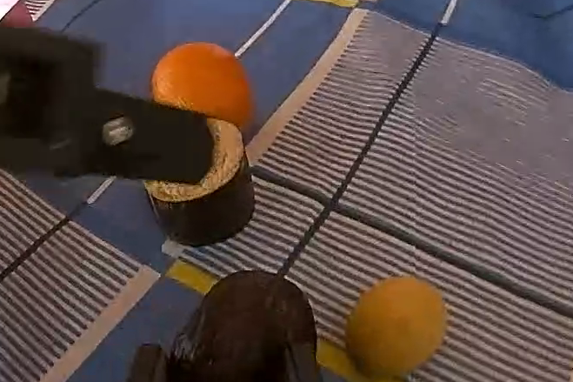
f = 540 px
How far off is the dark brown fruit at column 239, row 357 from whoever took this picture?
11.6 centimeters
Any idea how wide the small yellow fruit at column 396, row 326 is?
2.9 centimeters
Quick one: the small yellow fruit at column 396, row 326 or the checked cloth at column 538, row 150, which is farther out from the camera?
The checked cloth
